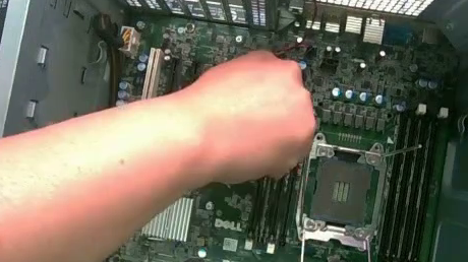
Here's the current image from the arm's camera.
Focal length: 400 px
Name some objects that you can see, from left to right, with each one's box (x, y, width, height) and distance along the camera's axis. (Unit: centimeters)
silver heatsink: [140, 197, 54, 45]; 38.4 cm
black memory slot: [247, 180, 17, 61]; 38.1 cm
black memory slot: [255, 178, 18, 67]; 38.0 cm
black memory slot: [266, 178, 19, 65]; 38.1 cm
black memory slot: [273, 176, 16, 67]; 38.1 cm
black memory slot: [278, 169, 19, 78]; 38.2 cm
metal CPU socket: [310, 159, 62, 67]; 37.9 cm
black memory slot: [379, 115, 31, 142]; 37.4 cm
black memory slot: [386, 118, 32, 142]; 37.7 cm
black memory slot: [396, 118, 33, 143]; 37.5 cm

